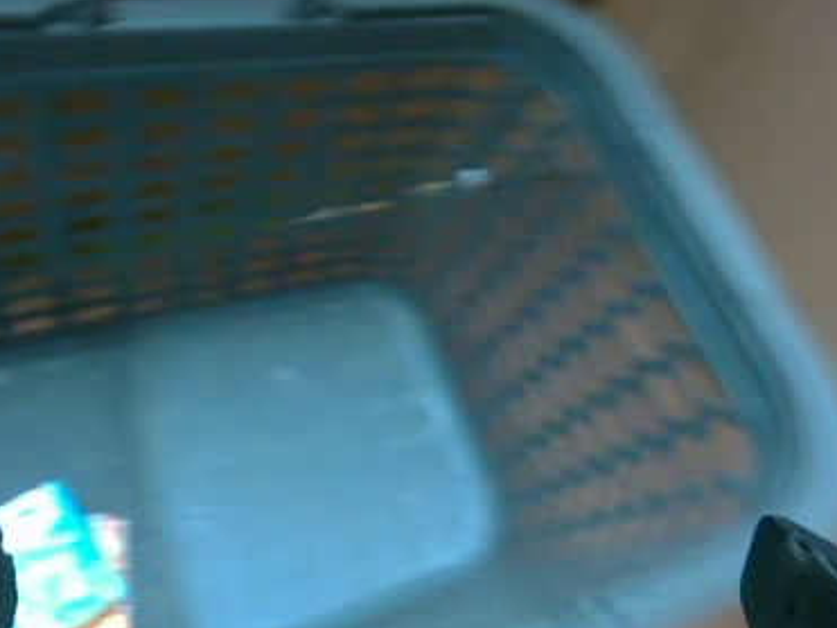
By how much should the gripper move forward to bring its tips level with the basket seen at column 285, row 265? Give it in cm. 38.9 cm.
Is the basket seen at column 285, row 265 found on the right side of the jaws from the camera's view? No.
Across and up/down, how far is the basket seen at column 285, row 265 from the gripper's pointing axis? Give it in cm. Left 6.5 cm / down 12.7 cm.
